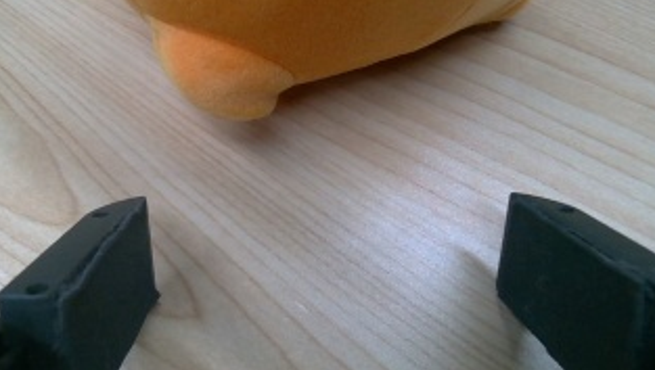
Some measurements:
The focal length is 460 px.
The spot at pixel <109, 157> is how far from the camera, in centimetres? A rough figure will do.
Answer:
12 cm
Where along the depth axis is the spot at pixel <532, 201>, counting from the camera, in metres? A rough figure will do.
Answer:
0.09 m
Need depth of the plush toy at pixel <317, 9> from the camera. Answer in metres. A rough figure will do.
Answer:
0.09 m
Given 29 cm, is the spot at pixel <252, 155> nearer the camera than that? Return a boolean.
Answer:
True
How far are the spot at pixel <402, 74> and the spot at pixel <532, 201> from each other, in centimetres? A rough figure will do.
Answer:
7 cm
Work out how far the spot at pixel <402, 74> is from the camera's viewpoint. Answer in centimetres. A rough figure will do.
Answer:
14 cm
